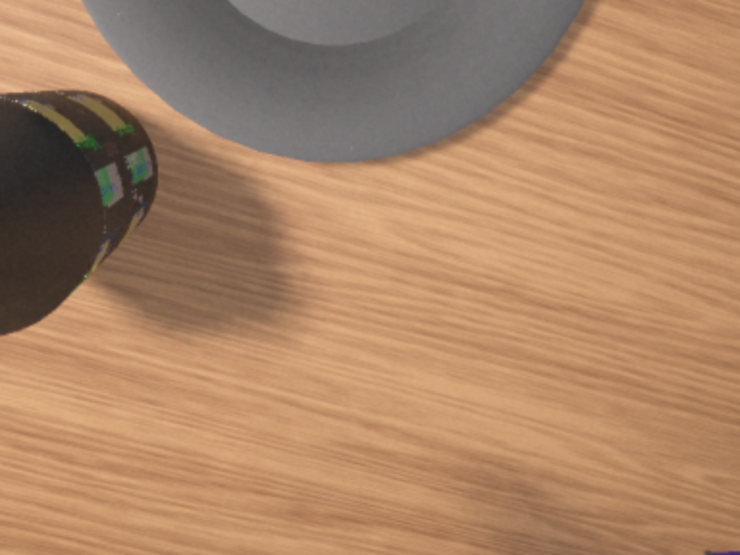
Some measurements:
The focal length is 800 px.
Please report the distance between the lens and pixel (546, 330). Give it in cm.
36.6 cm
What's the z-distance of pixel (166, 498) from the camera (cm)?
36.7 cm
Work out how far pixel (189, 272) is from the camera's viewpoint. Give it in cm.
34.2 cm
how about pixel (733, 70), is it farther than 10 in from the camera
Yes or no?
yes
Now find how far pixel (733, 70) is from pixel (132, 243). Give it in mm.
265 mm
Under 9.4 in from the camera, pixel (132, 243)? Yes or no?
no
